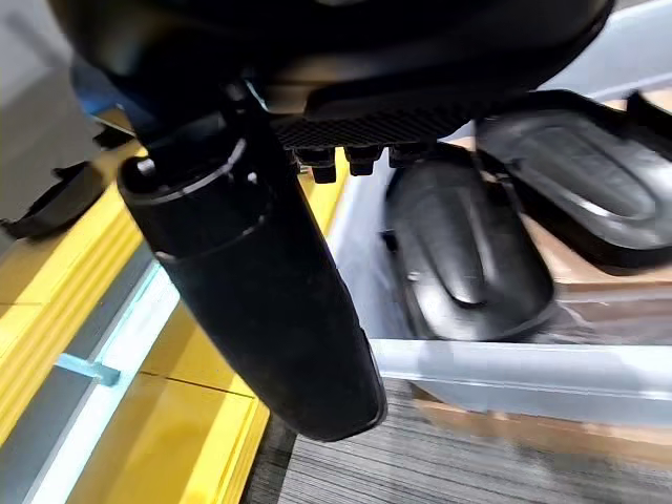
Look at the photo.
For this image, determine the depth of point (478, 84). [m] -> roughly 0.049 meters
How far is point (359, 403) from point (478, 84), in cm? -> roughly 8.0 centimeters
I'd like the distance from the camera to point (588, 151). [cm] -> roughly 30.5 centimeters
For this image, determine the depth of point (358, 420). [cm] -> roughly 9.3 centimeters
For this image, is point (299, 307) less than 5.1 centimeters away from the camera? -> no
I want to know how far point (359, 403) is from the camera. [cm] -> roughly 9.0 centimeters
